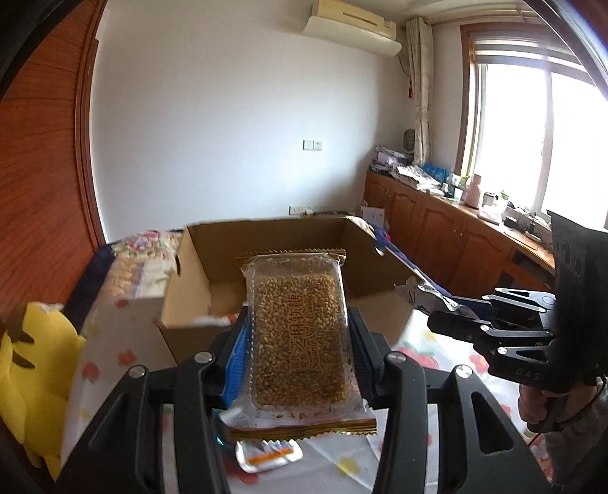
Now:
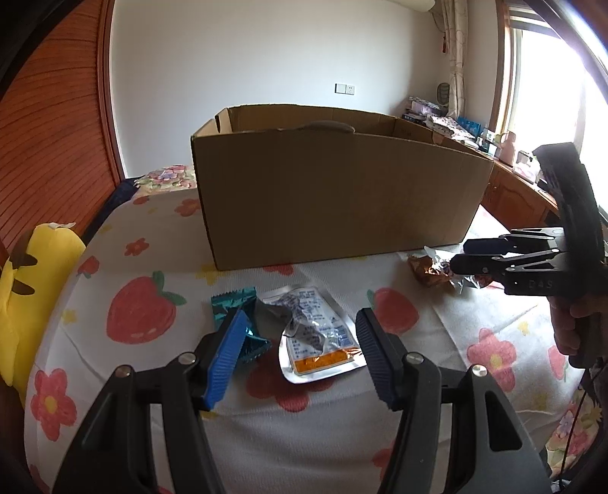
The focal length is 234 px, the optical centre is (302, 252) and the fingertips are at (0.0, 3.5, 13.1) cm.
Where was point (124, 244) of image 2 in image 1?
[115, 353]
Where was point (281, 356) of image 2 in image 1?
[238, 456]
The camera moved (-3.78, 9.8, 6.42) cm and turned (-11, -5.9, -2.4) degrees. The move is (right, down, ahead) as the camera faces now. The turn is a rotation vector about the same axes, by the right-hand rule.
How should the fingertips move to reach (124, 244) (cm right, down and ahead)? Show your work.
Match in image 1: (115, 353)
Lens distortion: too large to triangulate
Depth by eye ≈ 22.4 cm
Right of the camera ≈ -21.7 cm
Down from the camera ≈ -0.9 cm
From the fingertips = (right, down, depth) - fingertips = (-21.7, -0.9, 22.4) - (0.0, 3.5, 13.1) = (-21.7, -4.4, 9.3) cm
Would closing now pinch that exact spot? no
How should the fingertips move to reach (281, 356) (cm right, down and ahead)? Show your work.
Match in image 1: (238, 456)
Lens distortion: too large to triangulate
Depth by eye ≈ 13.2 cm
Right of the camera ≈ -1.3 cm
Down from the camera ≈ 6.3 cm
From the fingertips = (right, down, depth) - fingertips = (-1.3, 6.3, 13.2) - (0.0, 3.5, 13.1) = (-1.3, 2.8, 0.1) cm
Would closing now pinch that exact spot? no
